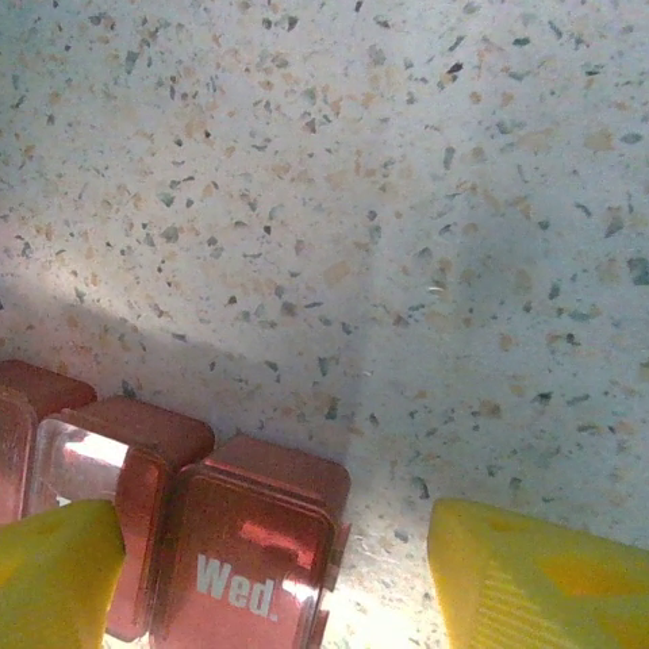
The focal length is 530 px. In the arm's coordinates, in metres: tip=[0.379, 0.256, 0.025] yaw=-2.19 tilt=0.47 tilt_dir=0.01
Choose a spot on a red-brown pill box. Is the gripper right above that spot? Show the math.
Red-brown pill box: at (254, 534)
Where the gripper would land: (272, 526)
Gap right in the picture ≈ -0.001 m
Gap up in the picture ≈ 0.001 m
Picture right, in the arm's axes = (cos(yaw), sin(yaw)) = (cos(-2.19), sin(-2.19)) = (-0.580, -0.814)
Picture up, in the arm's axes = (-sin(yaw), cos(yaw)) = (0.814, -0.580)
Move = gap right · picture right + gap up · picture up = -0.001 · (-0.580, -0.814) + 0.001 · (0.814, -0.580) = (0.001, 0.000) m
New position = tip + move = (0.379, 0.256) + (0.001, 0.000) = (0.380, 0.256) m
Length of the move = √(0.001² + 0.000²) = 0.001 m
Lined up (within 0.02 m)? 0.001 < 0.02, so yes
